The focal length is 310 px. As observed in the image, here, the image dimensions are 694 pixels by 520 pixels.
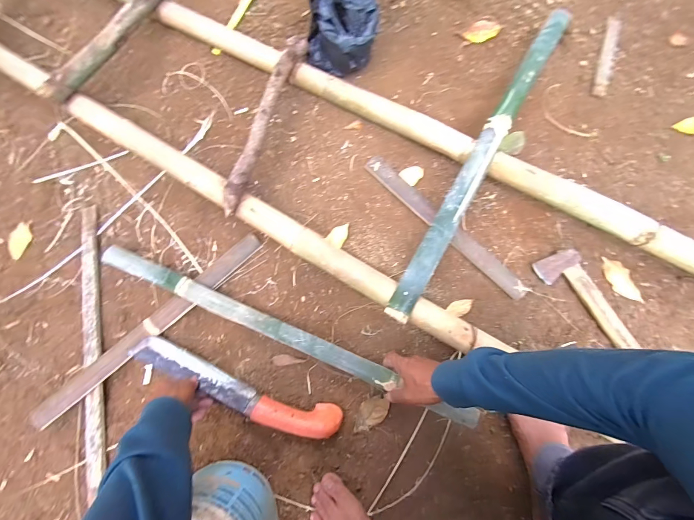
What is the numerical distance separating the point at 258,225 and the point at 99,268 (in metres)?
0.34

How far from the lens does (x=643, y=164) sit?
2.207 ft

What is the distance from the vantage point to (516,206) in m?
0.67

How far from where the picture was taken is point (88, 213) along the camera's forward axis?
2.224 ft

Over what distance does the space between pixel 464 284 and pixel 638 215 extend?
0.31 meters

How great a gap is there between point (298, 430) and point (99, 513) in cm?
27.6

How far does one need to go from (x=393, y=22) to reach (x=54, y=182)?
34.05 inches

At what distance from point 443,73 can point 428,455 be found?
2.581 ft

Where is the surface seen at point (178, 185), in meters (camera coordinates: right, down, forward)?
(-0.374, -0.166, 0.697)

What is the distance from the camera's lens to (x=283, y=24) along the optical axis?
2.525ft

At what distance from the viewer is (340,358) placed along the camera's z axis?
1.782ft

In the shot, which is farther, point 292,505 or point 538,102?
point 538,102

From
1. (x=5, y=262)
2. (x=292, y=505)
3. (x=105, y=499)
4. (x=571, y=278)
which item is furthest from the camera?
(x=5, y=262)

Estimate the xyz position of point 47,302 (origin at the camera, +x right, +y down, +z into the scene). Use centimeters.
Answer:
(-59.9, 8.5, 62.7)

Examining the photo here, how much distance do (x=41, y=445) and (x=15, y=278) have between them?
34.6 centimetres

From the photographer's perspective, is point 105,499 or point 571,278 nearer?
point 105,499

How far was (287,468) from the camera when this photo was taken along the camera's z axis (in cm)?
53.5

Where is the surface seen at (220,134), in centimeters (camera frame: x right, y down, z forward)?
(-29.3, -28.9, 72.5)

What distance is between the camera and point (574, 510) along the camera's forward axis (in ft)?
1.22

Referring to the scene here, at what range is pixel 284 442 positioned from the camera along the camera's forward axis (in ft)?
1.78

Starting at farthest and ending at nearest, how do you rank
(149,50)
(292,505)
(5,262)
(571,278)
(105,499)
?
(149,50) → (5,262) → (571,278) → (292,505) → (105,499)

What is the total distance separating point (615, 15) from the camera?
76.4 cm
